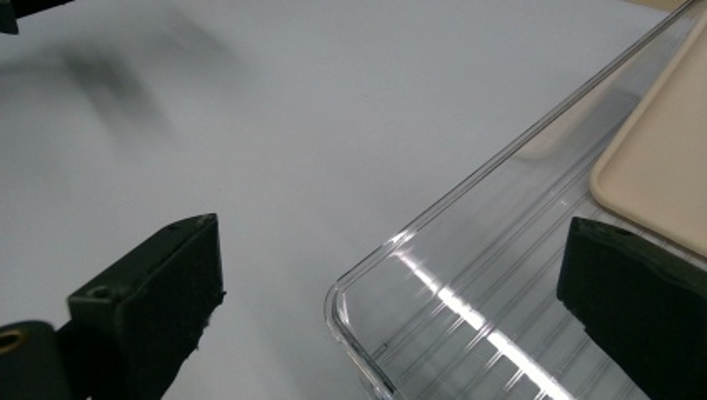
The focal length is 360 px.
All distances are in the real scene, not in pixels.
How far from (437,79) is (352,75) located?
0.217 ft

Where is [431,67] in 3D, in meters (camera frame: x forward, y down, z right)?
(0.282, -0.103, 0.061)

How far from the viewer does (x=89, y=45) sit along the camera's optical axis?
0.380 meters

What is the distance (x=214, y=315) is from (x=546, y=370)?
0.152m

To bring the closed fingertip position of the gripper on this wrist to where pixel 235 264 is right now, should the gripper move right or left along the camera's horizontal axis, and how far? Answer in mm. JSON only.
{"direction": "left", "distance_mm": 73}

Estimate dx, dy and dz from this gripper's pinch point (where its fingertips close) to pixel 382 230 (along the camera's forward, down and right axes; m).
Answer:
(0.086, 0.011, 0.007)

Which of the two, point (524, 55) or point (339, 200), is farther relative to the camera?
point (524, 55)

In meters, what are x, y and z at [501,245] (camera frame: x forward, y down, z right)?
(0.184, 0.024, 0.075)

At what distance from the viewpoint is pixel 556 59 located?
269 millimetres

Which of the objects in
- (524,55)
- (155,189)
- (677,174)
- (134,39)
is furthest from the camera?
(134,39)

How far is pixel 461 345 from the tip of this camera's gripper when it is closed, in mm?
82

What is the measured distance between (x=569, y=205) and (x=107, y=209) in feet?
0.915

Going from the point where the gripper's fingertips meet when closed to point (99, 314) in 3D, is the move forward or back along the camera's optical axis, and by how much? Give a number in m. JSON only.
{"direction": "back", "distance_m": 0.057}

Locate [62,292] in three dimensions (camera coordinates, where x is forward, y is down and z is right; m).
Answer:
(0.201, 0.052, -0.162)

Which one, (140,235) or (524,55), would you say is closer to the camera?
(140,235)

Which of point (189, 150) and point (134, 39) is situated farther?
point (134, 39)

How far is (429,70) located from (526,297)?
0.185 m

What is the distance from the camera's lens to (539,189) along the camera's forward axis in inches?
7.96

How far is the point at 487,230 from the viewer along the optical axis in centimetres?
19.1

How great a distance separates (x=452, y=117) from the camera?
0.804ft

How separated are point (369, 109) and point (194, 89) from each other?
0.508ft

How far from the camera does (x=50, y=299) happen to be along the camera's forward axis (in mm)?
199

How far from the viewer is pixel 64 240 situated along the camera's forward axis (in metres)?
0.223

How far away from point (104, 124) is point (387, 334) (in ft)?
0.916

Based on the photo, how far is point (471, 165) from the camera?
21.8 centimetres

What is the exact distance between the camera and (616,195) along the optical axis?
190 millimetres

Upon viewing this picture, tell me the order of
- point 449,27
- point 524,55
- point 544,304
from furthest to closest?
point 449,27 → point 524,55 → point 544,304
